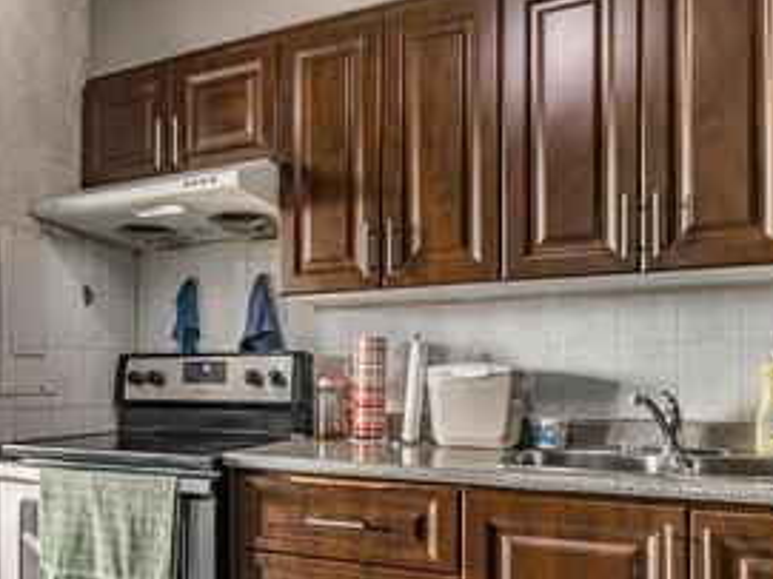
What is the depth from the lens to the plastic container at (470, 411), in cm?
193.9
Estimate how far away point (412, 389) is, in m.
2.050
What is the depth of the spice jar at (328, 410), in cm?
223.8
